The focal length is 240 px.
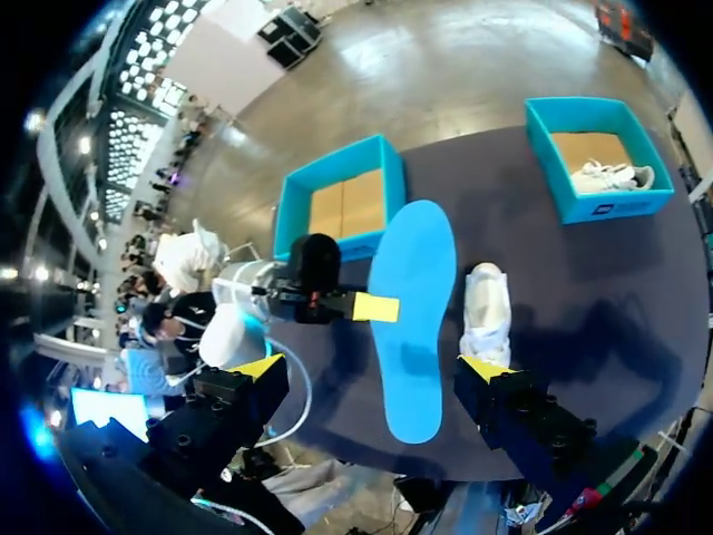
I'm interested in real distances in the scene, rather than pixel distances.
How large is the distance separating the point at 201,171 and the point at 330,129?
4569mm

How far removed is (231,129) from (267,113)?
1.768 m

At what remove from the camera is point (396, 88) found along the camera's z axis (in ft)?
6.009

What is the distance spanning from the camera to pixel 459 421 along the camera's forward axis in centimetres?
45.9

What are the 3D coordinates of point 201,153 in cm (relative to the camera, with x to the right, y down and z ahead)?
(-501.6, -353.8, 482.0)

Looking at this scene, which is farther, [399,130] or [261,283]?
[399,130]

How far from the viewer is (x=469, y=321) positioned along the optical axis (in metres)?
0.414

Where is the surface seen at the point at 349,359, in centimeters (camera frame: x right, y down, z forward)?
(-6.6, 24.2, 63.5)

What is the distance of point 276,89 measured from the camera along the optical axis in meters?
3.442

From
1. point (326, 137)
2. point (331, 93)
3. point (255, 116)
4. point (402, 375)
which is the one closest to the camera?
point (402, 375)

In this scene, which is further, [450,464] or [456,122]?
[456,122]

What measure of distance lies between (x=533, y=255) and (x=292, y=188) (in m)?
0.745

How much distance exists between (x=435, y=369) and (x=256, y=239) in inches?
101.10

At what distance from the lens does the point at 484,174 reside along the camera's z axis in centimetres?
54.1

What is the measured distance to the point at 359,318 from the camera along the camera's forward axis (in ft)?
0.717

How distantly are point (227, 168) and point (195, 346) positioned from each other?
3.595m

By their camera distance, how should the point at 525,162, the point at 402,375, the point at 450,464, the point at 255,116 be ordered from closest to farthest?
the point at 402,375 < the point at 450,464 < the point at 525,162 < the point at 255,116

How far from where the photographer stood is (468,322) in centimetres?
41.8

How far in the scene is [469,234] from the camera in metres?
0.539

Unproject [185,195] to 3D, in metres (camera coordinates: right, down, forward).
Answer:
(-5.063, -2.126, 4.595)

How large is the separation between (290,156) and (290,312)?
2.700 metres

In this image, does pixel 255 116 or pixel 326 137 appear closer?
pixel 326 137

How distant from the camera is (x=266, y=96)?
3.594 meters
